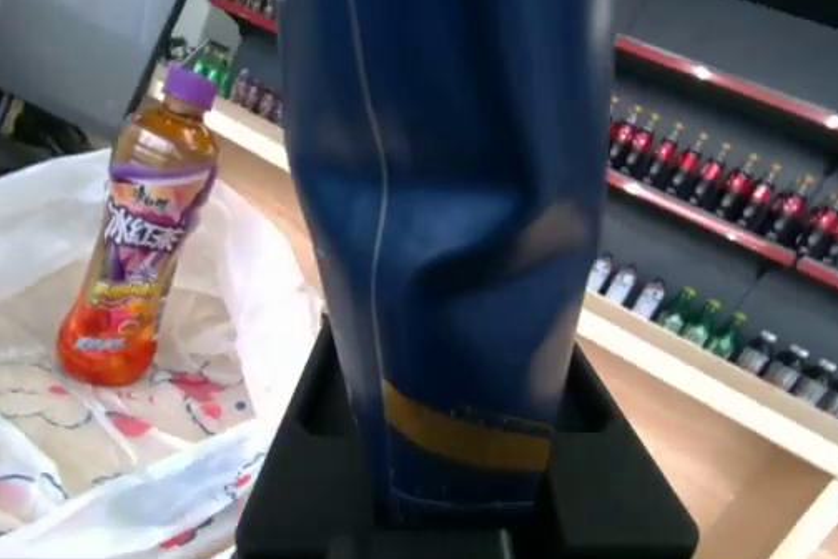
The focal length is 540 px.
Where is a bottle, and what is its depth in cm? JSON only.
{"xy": [162, 175], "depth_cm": 33.9}
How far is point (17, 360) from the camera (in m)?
0.370
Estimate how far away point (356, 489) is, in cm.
7.1
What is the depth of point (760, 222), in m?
1.565
